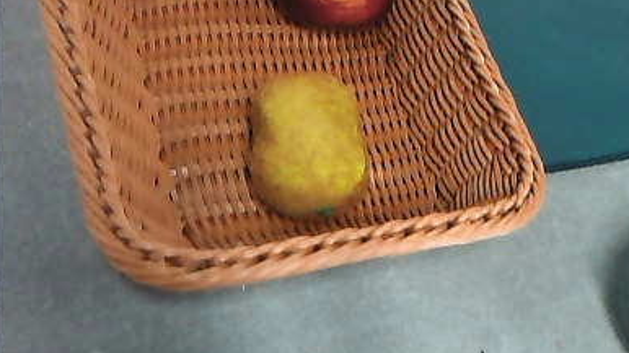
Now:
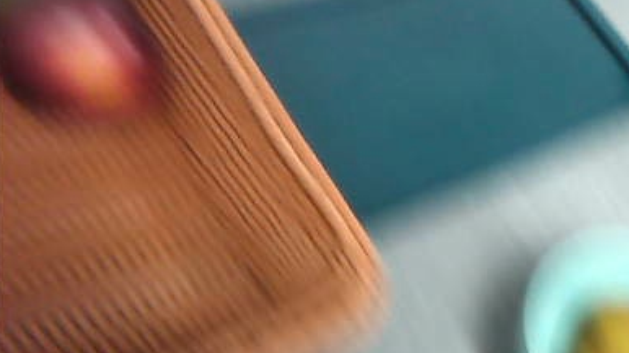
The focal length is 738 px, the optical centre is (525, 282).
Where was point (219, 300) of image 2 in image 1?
[406, 194]
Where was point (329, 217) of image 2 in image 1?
[514, 134]
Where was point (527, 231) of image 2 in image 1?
out of view
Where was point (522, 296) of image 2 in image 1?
out of view
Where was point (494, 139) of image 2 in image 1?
out of view
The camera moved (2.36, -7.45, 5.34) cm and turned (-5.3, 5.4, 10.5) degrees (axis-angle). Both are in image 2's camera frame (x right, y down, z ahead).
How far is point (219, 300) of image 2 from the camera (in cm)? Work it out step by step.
In image 1: (406, 194)
Lens distortion: small
Without the rotation = (406, 194) rotated by (5.3, -5.4, -10.5) degrees = (310, 152)
Shift in y = 152 - 300 = -148 px
Pixels from centre = 152 - 282 = -130 px
Depth = (focal length * move down - pixels from centre * move ahead) / shift = (738 * (-7.45) - (-130) * 5.34) / (-148) = (-5498.1 - (-694.2)) / (-148) = -4803.9 / (-148) = 32.5 cm
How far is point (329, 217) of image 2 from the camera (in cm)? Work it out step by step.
In image 1: (514, 134)
Lens distortion: small
Without the rotation = (514, 134) rotated by (5.3, -5.4, -10.5) degrees = (409, 71)
Shift in y = 71 - 217 = -146 px
Pixels from centre = 71 - 282 = -211 px
Depth = (focal length * move down - pixels from centre * move ahead) / shift = (738 * (-7.45) - (-211) * 5.34) / (-146) = (-5498.1 - (-1126.74)) / (-146) = -4371.36 / (-146) = 29.9 cm
